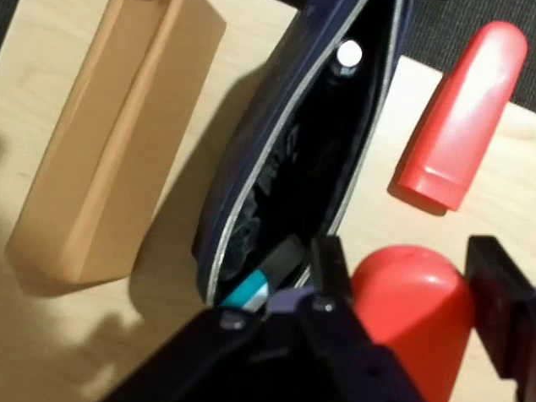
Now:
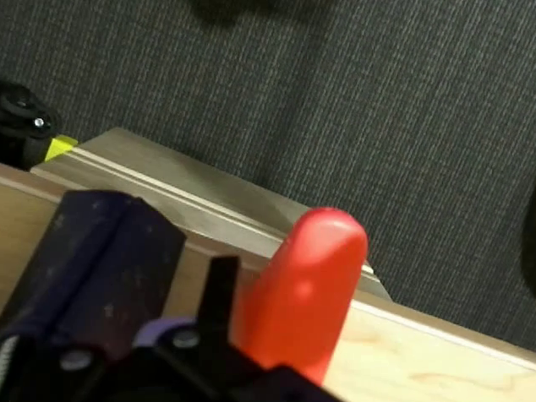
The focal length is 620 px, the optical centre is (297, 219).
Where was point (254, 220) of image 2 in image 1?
hidden
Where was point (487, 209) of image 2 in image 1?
hidden
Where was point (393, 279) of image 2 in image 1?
hidden
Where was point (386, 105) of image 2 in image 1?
hidden
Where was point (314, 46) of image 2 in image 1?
hidden
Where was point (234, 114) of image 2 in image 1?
hidden
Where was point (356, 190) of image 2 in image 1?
hidden
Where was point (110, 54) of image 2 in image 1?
hidden
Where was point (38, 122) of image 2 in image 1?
hidden
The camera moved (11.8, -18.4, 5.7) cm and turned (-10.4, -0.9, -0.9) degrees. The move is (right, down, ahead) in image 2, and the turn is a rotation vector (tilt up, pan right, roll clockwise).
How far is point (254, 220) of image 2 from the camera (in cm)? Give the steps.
Same point in image 1: hidden, so can't triangulate
Depth by eye ≈ 76.3 cm
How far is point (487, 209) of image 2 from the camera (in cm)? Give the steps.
Same point in image 1: hidden, so can't triangulate
Depth by eye ≈ 112.7 cm
